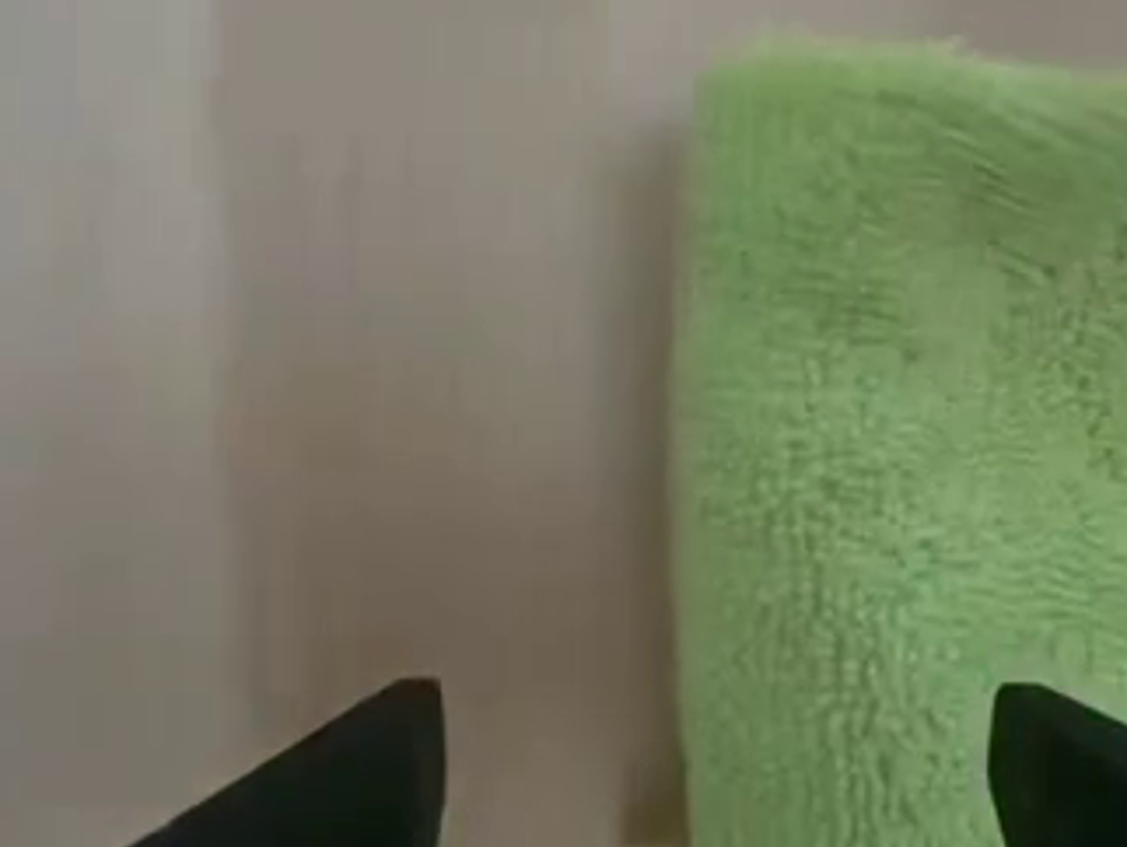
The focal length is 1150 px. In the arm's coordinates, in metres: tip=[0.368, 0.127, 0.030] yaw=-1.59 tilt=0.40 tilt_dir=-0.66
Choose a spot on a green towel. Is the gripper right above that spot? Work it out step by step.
Green towel: at (999, 334)
Where the gripper would land: (630, 660)
Error right in the image ≈ 0.047 m
Error up in the image ≈ 0.044 m
Image right, in the arm's axes = (cos(yaw), sin(yaw)) = (cos(-1.59), sin(-1.59)) = (-0.019, -1.000)
Image up, in the arm's axes = (-sin(yaw), cos(yaw)) = (1.000, -0.019)
Move = error right × image right + error up × image up = 0.047 × (-0.019, -1.000) + 0.044 × (1.000, -0.019) = (0.043, -0.048) m
Goal = tip + move = (0.368, 0.127) + (0.043, -0.048) = (0.411, 0.079) m
Length of the move = √(0.043² + (-0.048)²) = 0.064 m
Lined up (within 0.02 m)? 0.064 ≥ 0.02, so no
